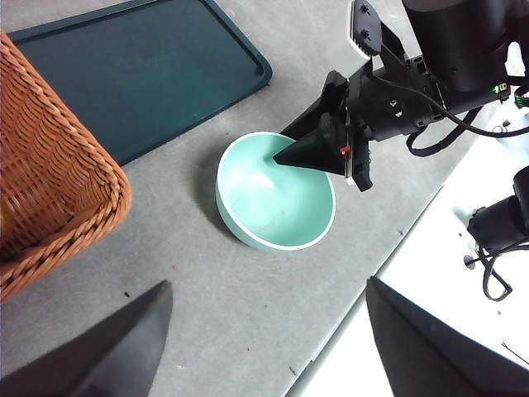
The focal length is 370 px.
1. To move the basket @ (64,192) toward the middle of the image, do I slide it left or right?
Right
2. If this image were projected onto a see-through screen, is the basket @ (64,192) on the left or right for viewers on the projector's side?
Left
